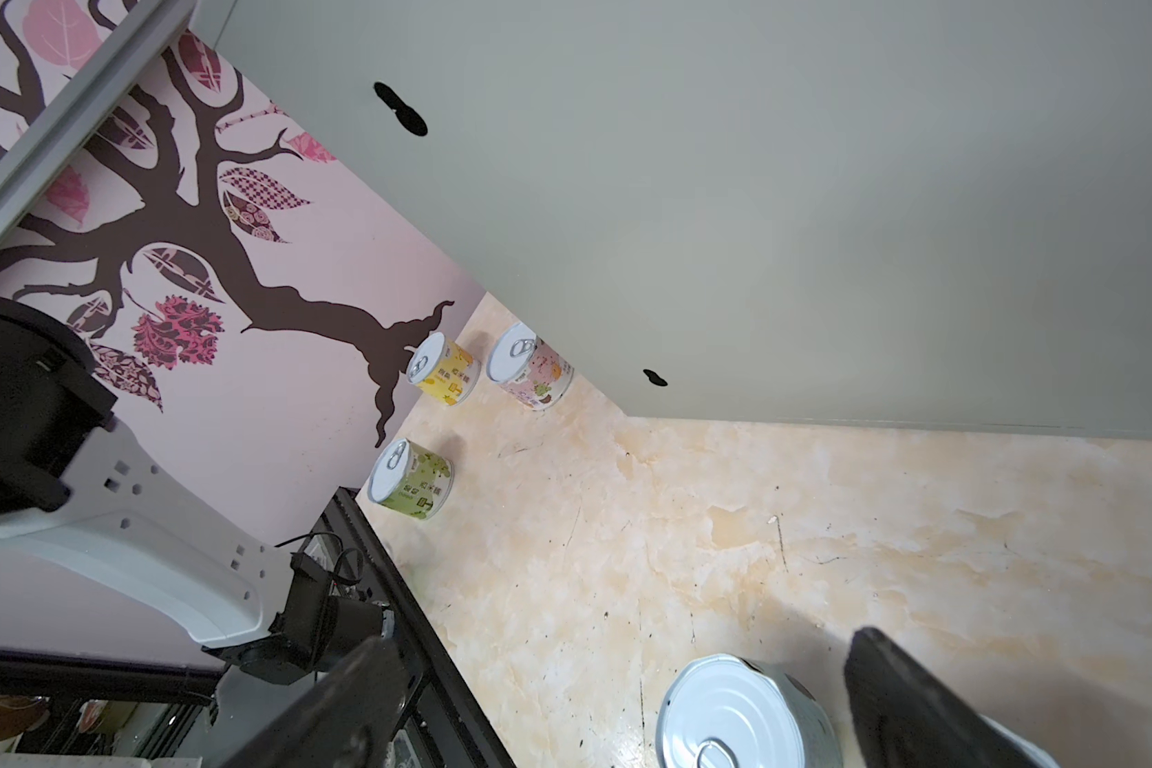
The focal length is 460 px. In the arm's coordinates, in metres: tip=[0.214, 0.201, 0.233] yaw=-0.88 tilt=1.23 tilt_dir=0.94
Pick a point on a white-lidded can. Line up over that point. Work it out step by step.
White-lidded can: at (743, 741)
Spot straight below the gripper: (856, 739)
Error right in the image: about -0.038 m
Error up in the image: about -0.002 m
Image right, in the arm's axes = (cos(yaw), sin(yaw)) = (cos(-0.88), sin(-0.88)) = (0.637, -0.771)
Image up, in the arm's axes = (-sin(yaw), cos(yaw)) = (0.771, 0.637)
Move = error right * image right + error up * image up = -0.038 * (0.637, -0.771) + (-0.002) * (0.771, 0.637) = (-0.026, 0.028) m
Goal = tip + move = (0.214, 0.201) + (-0.026, 0.028) = (0.188, 0.229) m
Distance to move = sqrt((-0.026)^2 + 0.028^2) = 0.038 m
Already lined up (within 0.02 m)? 0.038 >= 0.02, so no
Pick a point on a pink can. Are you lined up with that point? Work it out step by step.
Pink can: at (527, 368)
Spot straight below the gripper: (856, 739)
Error right in the image: about -0.213 m
Error up in the image: about 0.298 m
Image right, in the arm's axes = (cos(yaw), sin(yaw)) = (cos(-0.88), sin(-0.88)) = (0.637, -0.771)
Image up, in the arm's axes = (-sin(yaw), cos(yaw)) = (0.771, 0.637)
Move = error right * image right + error up * image up = -0.213 * (0.637, -0.771) + 0.298 * (0.771, 0.637) = (0.094, 0.354) m
Goal = tip + move = (0.214, 0.201) + (0.094, 0.354) = (0.308, 0.555) m
Distance to move = sqrt(0.094^2 + 0.354^2) = 0.366 m
Lined up (within 0.02 m)? 0.366 >= 0.02, so no
